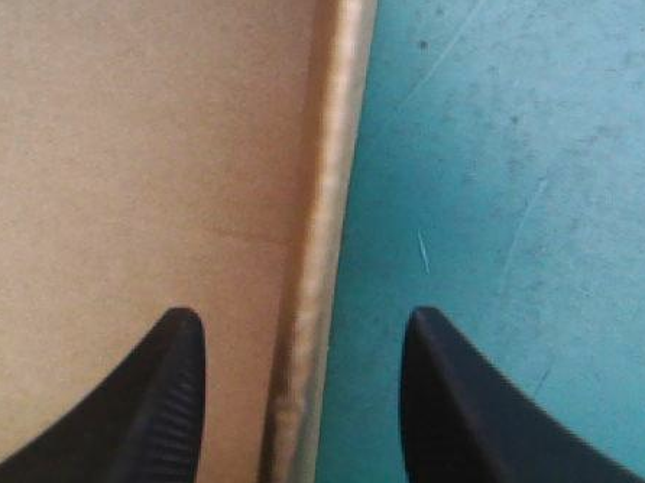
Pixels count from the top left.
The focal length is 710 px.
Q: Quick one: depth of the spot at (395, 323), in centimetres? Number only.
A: 20.5
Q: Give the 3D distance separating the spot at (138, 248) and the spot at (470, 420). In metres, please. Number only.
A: 0.139
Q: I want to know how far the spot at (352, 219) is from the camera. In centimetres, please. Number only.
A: 19.9
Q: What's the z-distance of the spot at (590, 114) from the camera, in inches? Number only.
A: 7.4
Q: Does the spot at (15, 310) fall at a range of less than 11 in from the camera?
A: Yep.
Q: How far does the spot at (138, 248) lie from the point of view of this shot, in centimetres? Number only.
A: 20.6
